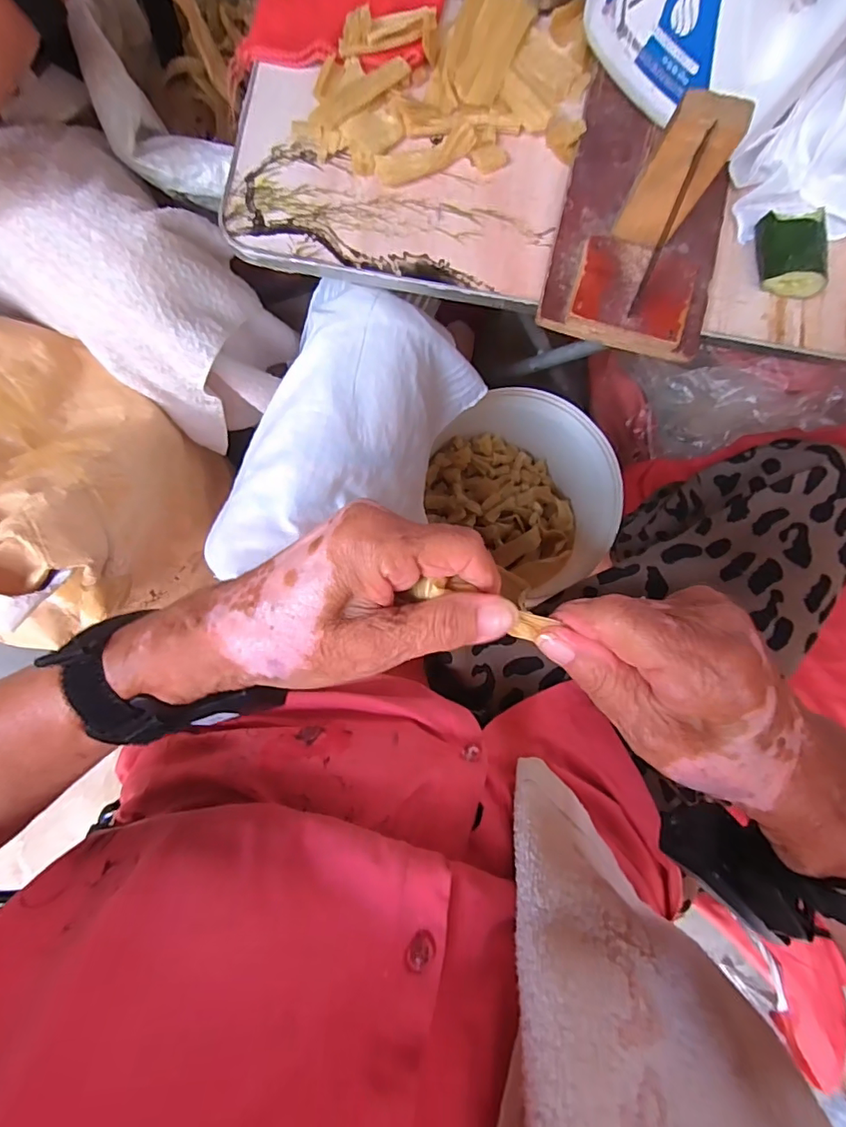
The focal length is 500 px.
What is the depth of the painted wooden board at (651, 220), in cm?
32.9
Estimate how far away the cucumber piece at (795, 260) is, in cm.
36.3
